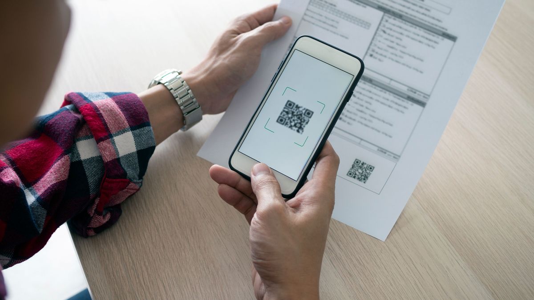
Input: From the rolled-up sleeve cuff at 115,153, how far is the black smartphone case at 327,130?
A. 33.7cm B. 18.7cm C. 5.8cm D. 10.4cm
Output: B.
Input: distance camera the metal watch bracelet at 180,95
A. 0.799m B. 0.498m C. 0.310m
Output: B.
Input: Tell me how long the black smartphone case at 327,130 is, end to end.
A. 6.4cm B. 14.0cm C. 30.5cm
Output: B.
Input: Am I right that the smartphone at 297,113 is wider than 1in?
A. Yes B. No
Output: A.
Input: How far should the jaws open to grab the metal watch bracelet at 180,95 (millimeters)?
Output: 19mm.
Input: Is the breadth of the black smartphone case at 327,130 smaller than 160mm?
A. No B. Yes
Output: B.
